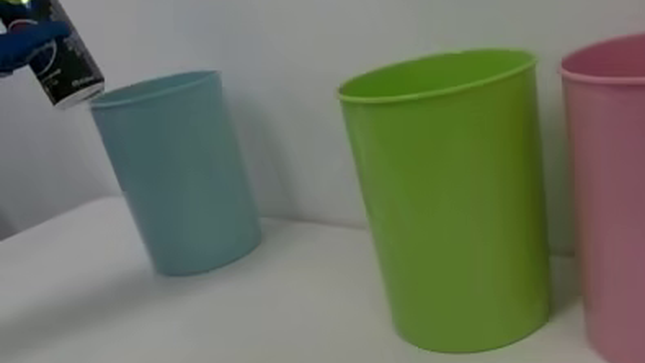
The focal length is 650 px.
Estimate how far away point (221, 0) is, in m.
0.74
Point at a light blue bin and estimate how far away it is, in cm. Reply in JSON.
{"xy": [180, 169], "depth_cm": 70.5}
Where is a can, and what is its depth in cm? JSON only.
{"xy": [67, 67], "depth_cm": 52.5}
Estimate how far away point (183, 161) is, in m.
0.70
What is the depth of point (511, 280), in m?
0.50
